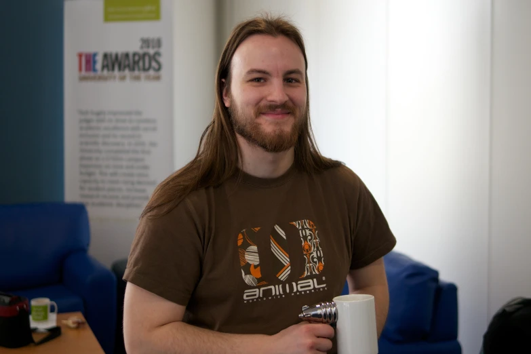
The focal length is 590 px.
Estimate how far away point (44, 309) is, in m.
2.553
